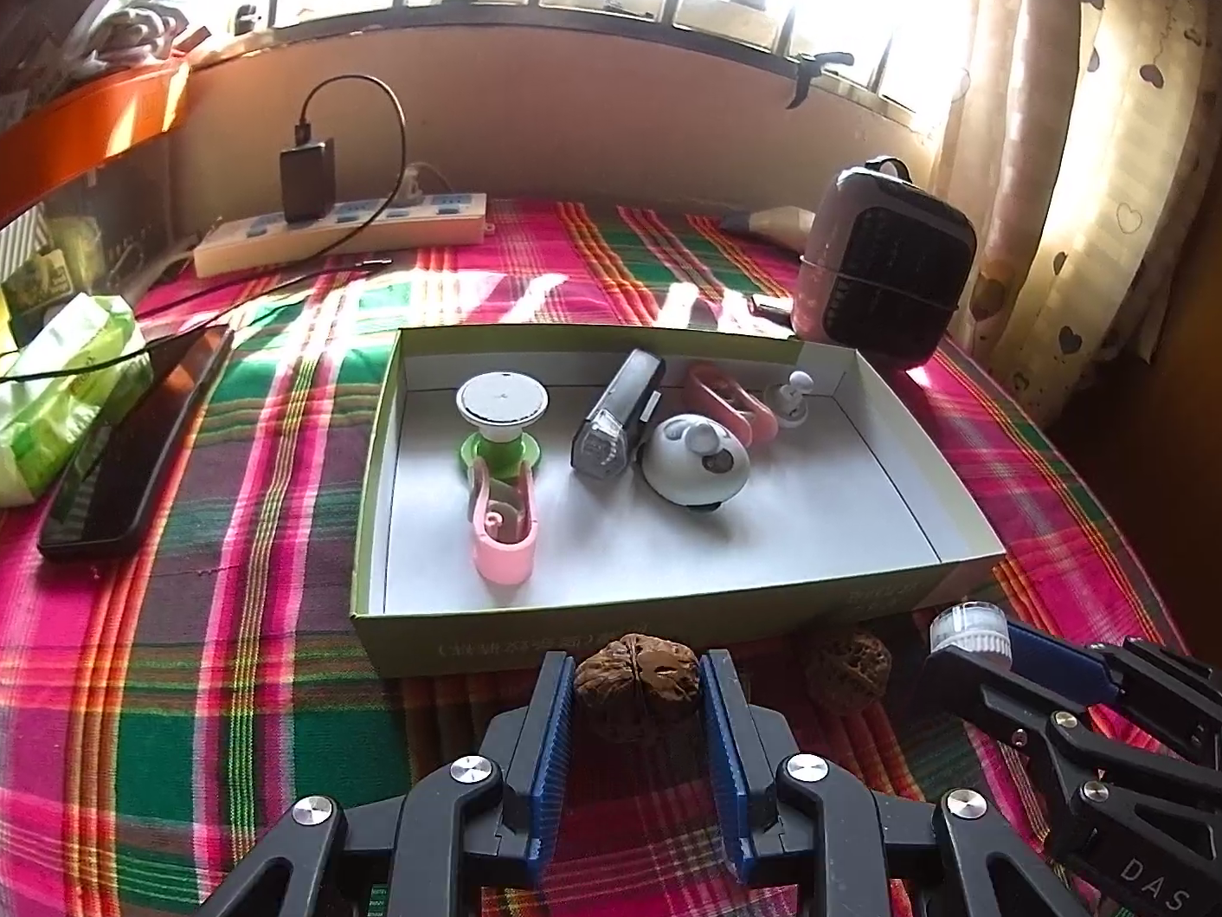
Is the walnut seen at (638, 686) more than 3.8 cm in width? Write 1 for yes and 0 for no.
0

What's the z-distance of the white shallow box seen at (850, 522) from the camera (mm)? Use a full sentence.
The distance between the lens and the white shallow box seen at (850, 522) is 226 mm.

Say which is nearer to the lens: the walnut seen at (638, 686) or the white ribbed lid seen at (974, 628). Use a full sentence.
The walnut seen at (638, 686) and the white ribbed lid seen at (974, 628) differ in depth, and the closer of them is the walnut.

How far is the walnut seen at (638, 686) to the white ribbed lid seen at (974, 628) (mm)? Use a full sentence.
distance from the walnut seen at (638, 686) to the white ribbed lid seen at (974, 628) is roughly 106 mm

